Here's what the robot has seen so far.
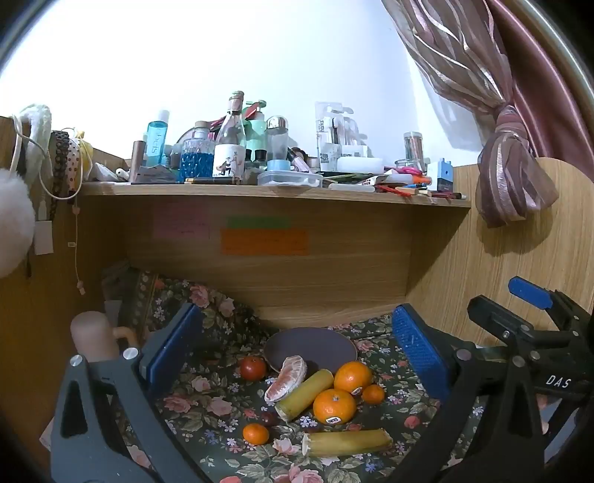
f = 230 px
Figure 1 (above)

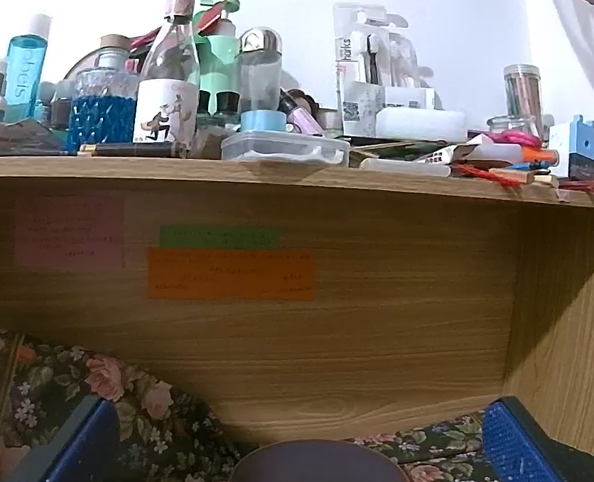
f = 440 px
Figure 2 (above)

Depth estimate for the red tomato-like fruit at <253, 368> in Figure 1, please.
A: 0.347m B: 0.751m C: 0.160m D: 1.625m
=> A
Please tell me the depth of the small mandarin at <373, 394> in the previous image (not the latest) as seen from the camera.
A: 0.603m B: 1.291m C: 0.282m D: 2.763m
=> C
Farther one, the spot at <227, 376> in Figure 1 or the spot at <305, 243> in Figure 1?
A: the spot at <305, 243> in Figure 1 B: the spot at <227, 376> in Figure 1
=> A
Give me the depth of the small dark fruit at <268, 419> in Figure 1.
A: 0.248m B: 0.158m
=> A
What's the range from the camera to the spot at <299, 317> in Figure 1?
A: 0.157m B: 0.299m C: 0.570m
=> C
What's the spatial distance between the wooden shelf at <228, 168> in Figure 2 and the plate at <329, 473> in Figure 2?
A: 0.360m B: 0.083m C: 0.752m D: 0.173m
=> A
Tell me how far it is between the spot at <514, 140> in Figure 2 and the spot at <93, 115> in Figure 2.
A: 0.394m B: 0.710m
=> A
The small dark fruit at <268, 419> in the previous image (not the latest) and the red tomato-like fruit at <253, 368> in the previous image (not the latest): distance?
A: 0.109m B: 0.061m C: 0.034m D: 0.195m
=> A
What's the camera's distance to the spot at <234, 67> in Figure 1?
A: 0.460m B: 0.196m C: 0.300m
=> A
